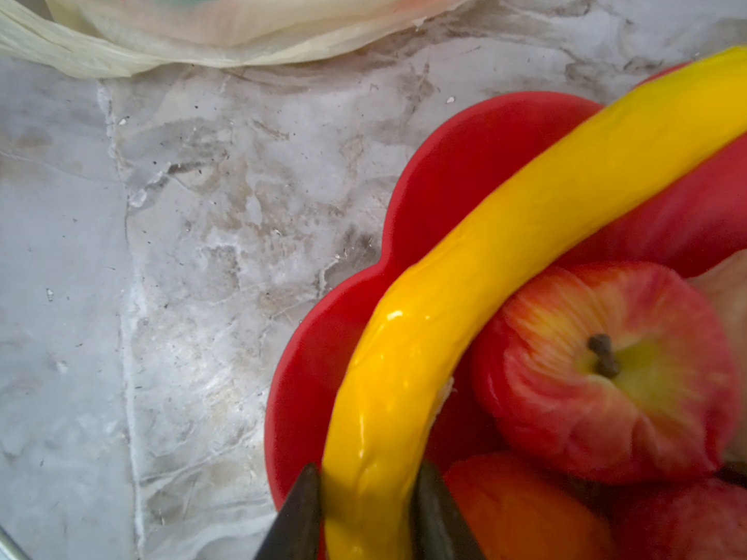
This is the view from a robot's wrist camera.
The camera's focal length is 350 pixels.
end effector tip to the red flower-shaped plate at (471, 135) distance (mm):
103
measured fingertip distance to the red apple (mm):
68
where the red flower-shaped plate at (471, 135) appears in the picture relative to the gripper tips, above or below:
above
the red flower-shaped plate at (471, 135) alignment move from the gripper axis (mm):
right by 32, up by 77
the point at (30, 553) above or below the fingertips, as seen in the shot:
below
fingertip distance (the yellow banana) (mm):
76
